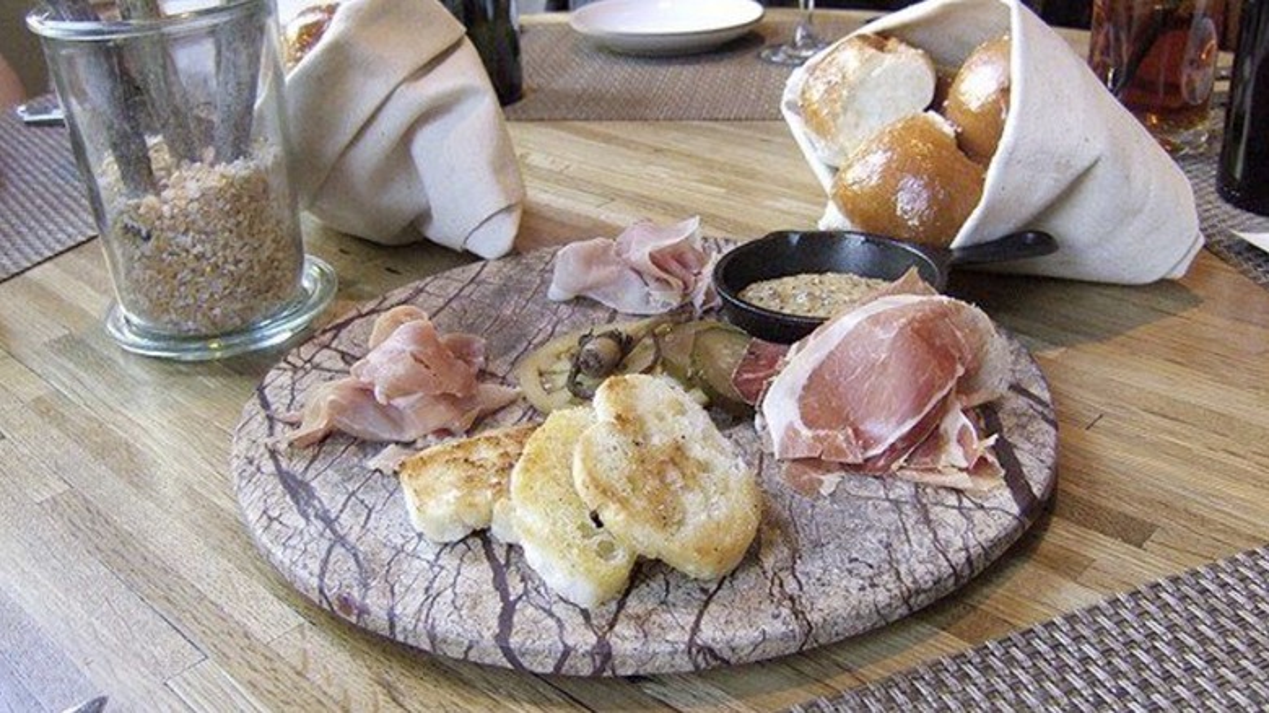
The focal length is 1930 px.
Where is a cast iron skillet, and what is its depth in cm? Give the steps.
Pixel: (848, 261)
Opposite edges: (715, 284), (1050, 238)
Apparent size = sqrt((1050 - 715)^2 + (284 - 238)^2) = 338 px
Physical size ≈ 15.0 cm
Distance from the camera = focal length * physical size / apparent size = 1930 * 15.0 / 338 = 85.7 cm
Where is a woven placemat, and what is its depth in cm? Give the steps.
Pixel: (653, 80)
Opposite edges: (526, 83), (858, 25)
Apparent size = sqrt((858 - 526)^2 + (83 - 25)^2) = 337 px
Physical size ≈ 22.1 cm
Distance from the camera = focal length * physical size / apparent size = 1930 * 22.1 / 337 = 126.6 cm
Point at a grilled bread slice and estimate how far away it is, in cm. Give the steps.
Pixel: (666, 477)
Opposite edges: (597, 391), (737, 564)
Apparent size = sqrt((737 - 597)^2 + (564 - 391)^2) = 223 px
Physical size ≈ 7.7 cm
Distance from the camera = focal length * physical size / apparent size = 1930 * 7.7 / 223 = 66.6 cm
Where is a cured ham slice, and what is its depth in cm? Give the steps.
Pixel: (890, 389)
Opposite edges: (760, 422), (1004, 360)
Apparent size = sqrt((1004 - 760)^2 + (422 - 360)^2) = 252 px
Physical size ≈ 9.5 cm
Distance from the camera = focal length * physical size / apparent size = 1930 * 9.5 / 252 = 72.8 cm
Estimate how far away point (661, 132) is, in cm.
116.6
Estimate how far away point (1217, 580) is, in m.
0.677
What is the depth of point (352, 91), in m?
0.950
